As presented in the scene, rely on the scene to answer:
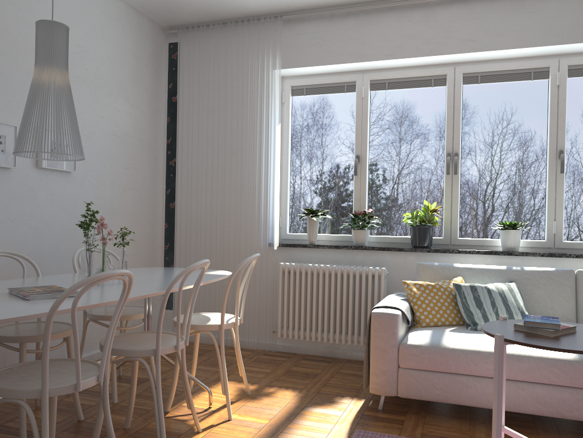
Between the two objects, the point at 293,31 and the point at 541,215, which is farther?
the point at 293,31

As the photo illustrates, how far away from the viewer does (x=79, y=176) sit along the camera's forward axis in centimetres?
377

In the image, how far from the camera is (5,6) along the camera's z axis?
3.14 m

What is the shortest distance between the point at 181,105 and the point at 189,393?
2.89 meters

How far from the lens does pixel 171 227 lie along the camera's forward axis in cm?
478

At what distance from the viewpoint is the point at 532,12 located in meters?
3.73

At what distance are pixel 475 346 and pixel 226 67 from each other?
10.2 ft

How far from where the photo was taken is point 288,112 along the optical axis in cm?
460

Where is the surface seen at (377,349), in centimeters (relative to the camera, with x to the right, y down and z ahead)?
(50, 72, 297)

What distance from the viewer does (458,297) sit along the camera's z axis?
3281mm

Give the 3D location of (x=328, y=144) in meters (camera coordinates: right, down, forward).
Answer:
(0.33, -0.74, 4.52)

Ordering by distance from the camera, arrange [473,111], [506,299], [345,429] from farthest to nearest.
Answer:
[473,111] > [506,299] > [345,429]

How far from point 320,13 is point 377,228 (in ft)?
6.12

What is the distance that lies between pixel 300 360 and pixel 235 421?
53.6 inches

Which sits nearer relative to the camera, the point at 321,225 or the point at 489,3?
the point at 489,3

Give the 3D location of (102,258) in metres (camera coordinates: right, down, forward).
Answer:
(-1.03, 0.16, 2.75)

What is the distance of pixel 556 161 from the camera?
3878mm

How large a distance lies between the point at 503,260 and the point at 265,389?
78.5 inches

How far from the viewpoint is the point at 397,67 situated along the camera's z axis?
4.26m

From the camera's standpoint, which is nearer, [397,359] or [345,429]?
[345,429]

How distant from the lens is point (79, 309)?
74.5 inches

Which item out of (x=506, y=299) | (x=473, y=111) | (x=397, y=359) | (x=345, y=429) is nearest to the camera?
(x=345, y=429)

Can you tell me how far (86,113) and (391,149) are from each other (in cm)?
247
